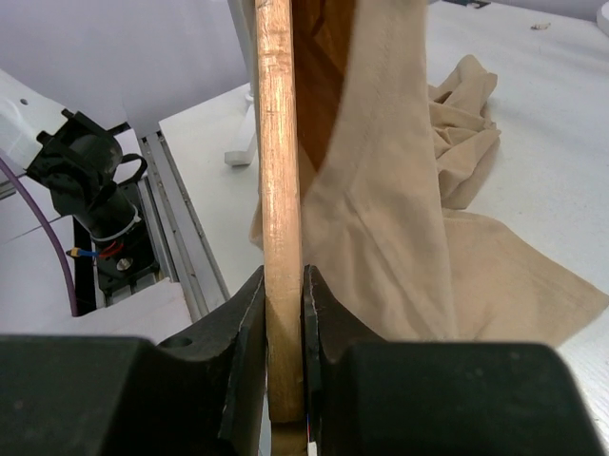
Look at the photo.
(1) What's the camera depth reading for the spot at x=531, y=100? I need it in millimetres. Digits only.
Solution: 492
(2) Measure the straight-line distance from the spot at x=559, y=100 to the spot at x=272, y=155. I need it in millimetres. Digits only.
Solution: 520
(3) the spot at x=559, y=100 vs the spot at x=272, y=155, which is further away
Solution: spot at x=559, y=100
(4) Work out how far the spot at x=193, y=294 is from the camera's viewpoint. I need it in millimetres. Digits only.
Solution: 398
(5) Which is closer to where the photo was taken from, the spot at x=359, y=333 or the spot at x=497, y=307?
Solution: spot at x=359, y=333
